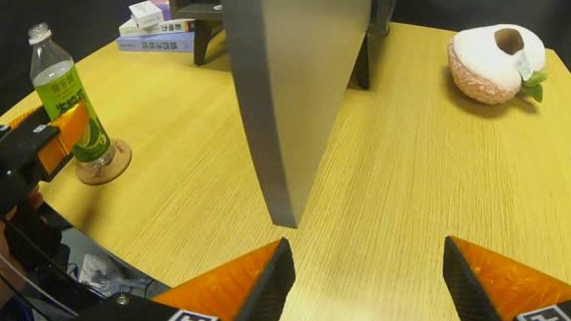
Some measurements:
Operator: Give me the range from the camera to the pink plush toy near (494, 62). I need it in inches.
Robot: I'd say 15.1 in.
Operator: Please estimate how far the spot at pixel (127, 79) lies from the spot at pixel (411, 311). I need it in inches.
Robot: I'd say 24.5 in.
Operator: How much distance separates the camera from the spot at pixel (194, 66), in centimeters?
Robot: Depth: 57.8 cm.
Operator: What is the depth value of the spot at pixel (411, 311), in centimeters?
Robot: It's about 24.5 cm away.
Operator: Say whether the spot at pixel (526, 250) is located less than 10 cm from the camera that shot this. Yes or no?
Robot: no
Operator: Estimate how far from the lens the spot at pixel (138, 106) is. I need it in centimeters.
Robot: It's roughly 50.1 cm from the lens.
